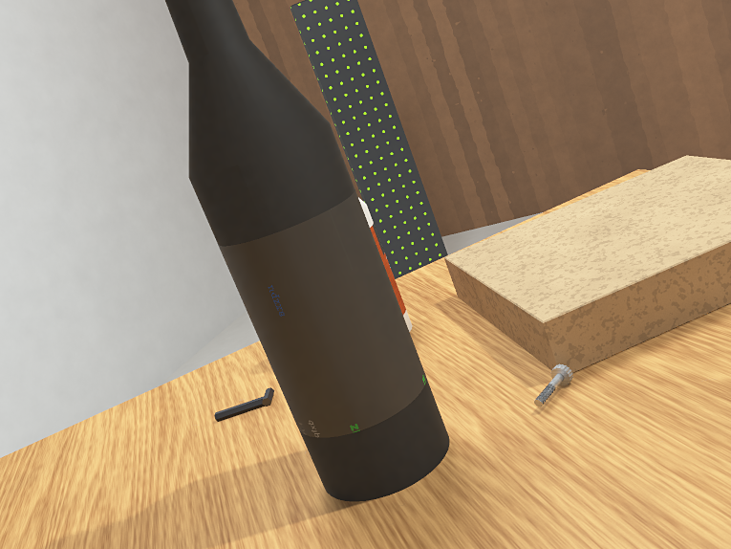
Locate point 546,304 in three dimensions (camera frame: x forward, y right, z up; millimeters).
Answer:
(476, 108, -18)

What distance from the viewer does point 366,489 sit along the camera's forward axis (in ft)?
1.36

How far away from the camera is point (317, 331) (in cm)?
38.8

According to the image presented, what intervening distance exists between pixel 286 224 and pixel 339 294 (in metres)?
0.04

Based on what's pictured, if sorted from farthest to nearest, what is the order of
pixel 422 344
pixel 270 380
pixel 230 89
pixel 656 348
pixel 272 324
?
1. pixel 270 380
2. pixel 422 344
3. pixel 656 348
4. pixel 272 324
5. pixel 230 89

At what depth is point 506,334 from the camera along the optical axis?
1.794 feet

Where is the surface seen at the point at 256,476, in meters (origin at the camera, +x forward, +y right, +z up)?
(0.488, -0.067, -0.124)

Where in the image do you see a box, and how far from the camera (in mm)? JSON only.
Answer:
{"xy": [614, 264], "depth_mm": 496}

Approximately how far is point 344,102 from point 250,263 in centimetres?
242.2

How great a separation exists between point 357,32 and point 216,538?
2469mm

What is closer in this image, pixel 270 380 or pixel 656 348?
pixel 656 348

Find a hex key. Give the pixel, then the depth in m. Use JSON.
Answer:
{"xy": [246, 406], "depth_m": 0.590}

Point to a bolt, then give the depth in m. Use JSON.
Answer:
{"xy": [558, 378], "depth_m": 0.449}

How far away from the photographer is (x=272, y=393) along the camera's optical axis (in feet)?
1.96

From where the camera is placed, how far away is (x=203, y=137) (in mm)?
376

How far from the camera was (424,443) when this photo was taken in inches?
16.43

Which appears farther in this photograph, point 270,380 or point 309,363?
point 270,380

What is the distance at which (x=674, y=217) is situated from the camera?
1.761 feet

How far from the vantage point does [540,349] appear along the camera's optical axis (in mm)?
481

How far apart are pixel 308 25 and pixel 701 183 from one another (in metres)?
2.25
